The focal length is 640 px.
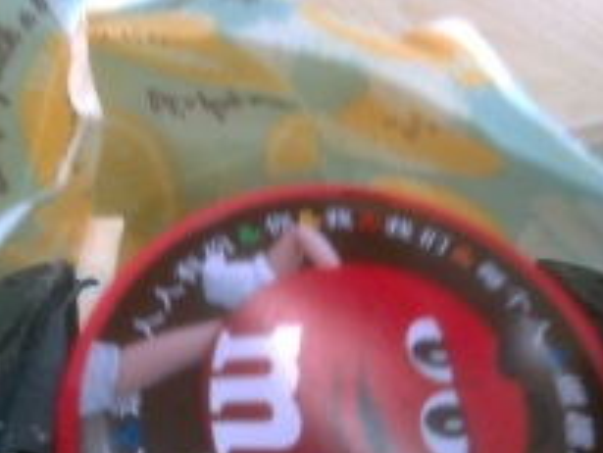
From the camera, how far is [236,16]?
112 millimetres

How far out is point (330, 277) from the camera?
6.7cm

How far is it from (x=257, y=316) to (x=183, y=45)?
0.066m

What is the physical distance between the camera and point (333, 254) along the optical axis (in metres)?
0.068

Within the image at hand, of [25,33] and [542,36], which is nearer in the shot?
[25,33]

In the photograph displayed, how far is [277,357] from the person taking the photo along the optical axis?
0.062m

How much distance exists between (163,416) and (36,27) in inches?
3.27

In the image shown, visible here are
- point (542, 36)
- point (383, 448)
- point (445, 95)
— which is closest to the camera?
point (383, 448)

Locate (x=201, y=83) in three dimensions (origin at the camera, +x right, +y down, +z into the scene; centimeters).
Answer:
(-1.8, -2.5, 11.4)

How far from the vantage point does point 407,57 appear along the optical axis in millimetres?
98

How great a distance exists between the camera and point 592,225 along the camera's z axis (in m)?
0.087

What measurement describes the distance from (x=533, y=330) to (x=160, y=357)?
0.123 feet

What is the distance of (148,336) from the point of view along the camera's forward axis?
63 mm

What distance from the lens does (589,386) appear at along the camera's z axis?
0.212 ft

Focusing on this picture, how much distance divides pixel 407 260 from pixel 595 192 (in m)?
0.033

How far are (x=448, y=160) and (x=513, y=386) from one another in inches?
1.65

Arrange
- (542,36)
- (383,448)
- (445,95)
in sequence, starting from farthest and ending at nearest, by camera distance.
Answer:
(542,36), (445,95), (383,448)

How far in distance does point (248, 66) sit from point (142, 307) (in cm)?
5.7

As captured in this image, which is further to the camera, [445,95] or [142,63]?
[142,63]

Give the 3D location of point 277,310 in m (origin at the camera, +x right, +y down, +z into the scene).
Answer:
(-0.003, 0.009, 0.065)

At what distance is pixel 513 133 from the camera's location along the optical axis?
0.091m

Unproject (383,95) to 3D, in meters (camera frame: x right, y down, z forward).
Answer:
(0.012, -0.019, 0.098)

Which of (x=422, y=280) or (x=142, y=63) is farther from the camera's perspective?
(x=142, y=63)
